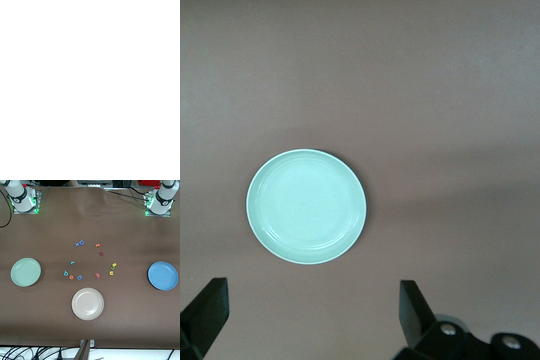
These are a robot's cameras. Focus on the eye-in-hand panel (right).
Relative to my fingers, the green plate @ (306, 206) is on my left.
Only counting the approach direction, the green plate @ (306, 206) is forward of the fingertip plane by 339 millimeters.
